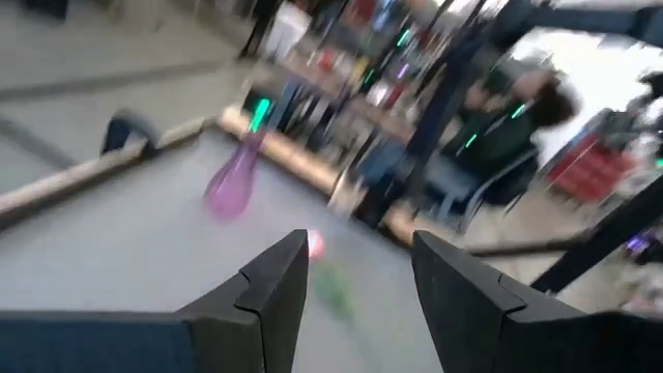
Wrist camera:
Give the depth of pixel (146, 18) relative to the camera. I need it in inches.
135.1 in

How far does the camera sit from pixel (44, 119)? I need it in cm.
167.7 cm

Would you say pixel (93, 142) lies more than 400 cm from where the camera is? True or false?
false

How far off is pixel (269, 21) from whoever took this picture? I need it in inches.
166.9 in

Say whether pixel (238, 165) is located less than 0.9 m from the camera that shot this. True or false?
true

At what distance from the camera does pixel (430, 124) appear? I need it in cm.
58.7 cm

